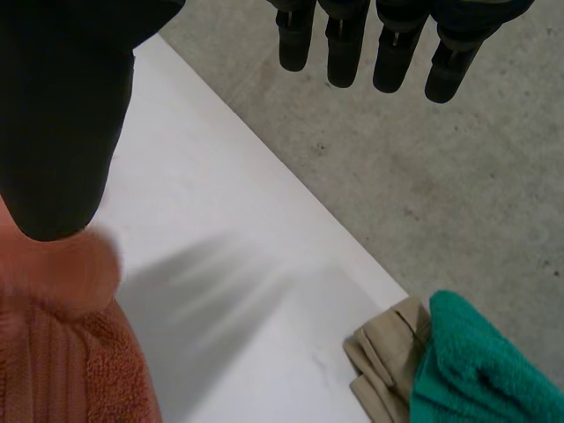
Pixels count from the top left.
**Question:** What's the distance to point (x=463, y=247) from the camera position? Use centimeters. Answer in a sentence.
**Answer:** From where the picture was taken, point (x=463, y=247) is about 61.3 centimetres away.

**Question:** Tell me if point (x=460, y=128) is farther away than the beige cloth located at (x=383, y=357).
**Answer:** yes

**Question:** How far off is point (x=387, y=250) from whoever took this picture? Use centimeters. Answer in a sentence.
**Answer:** In camera coordinates, point (x=387, y=250) has a depth of 66.2 centimetres.

